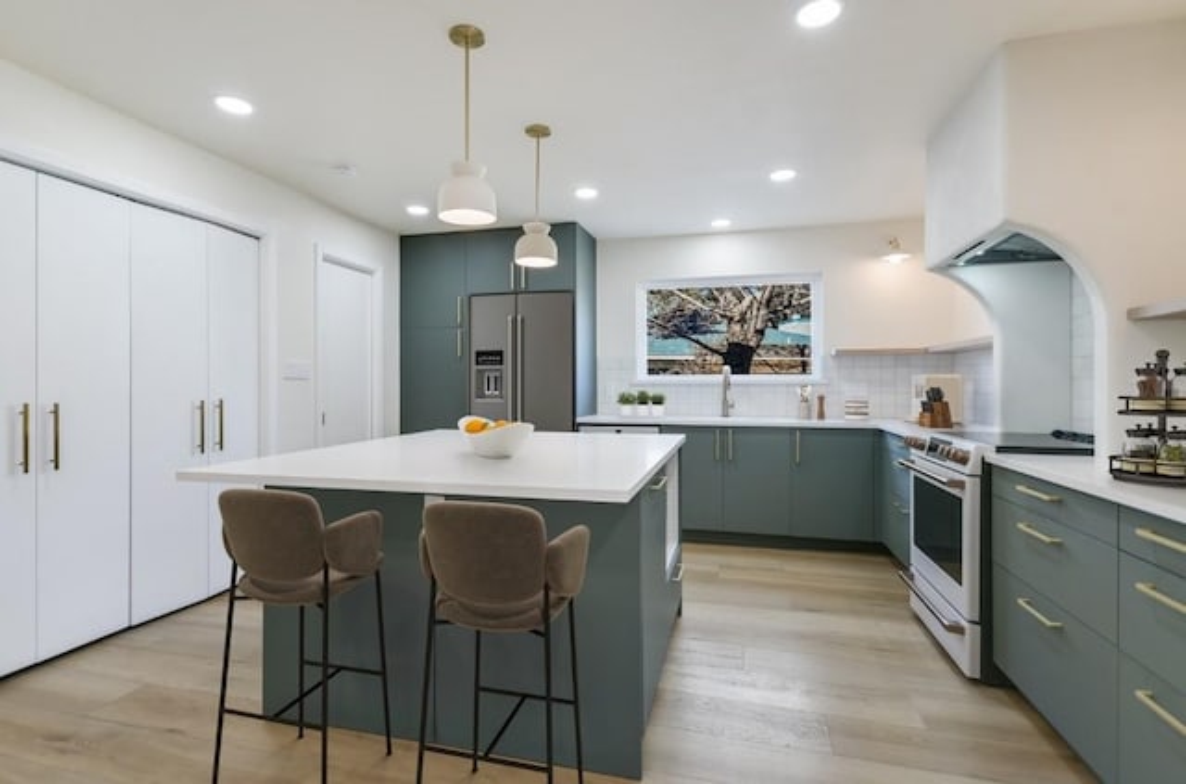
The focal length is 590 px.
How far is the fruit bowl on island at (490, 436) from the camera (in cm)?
217.8
